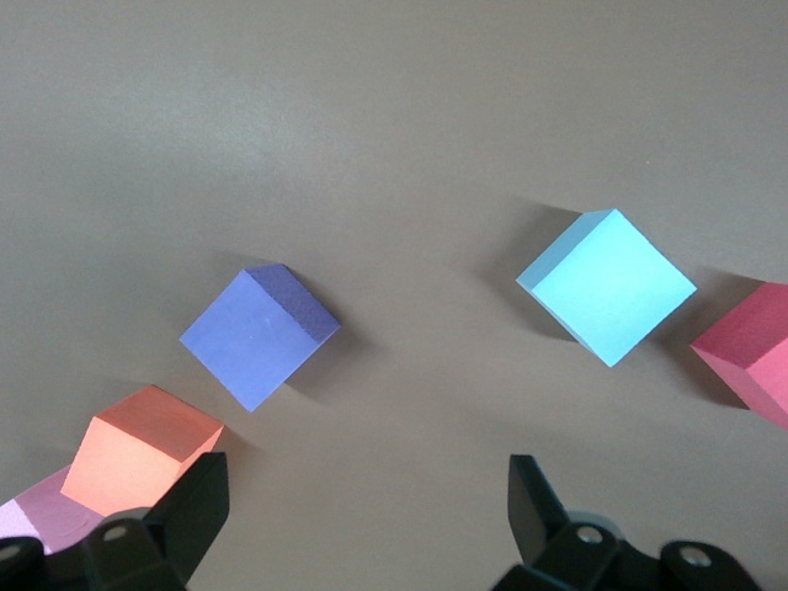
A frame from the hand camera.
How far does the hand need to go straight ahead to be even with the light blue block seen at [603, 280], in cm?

It's 8.8 cm.

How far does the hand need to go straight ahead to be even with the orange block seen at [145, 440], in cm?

It's 12.2 cm.

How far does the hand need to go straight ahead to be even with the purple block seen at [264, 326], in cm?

It's 11.1 cm.

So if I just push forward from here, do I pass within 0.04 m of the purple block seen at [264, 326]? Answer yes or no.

no

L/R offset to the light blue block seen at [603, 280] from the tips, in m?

It comes to 0.117 m to the right.

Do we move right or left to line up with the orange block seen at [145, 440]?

Left!

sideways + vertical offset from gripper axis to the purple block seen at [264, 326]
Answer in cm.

The in-plane displacement from the gripper axis to the purple block seen at [264, 326] amounts to 6.6 cm to the left and 3.8 cm up.

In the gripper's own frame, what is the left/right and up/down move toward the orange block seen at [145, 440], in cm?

Move the gripper 14.4 cm to the left and 3.4 cm down.

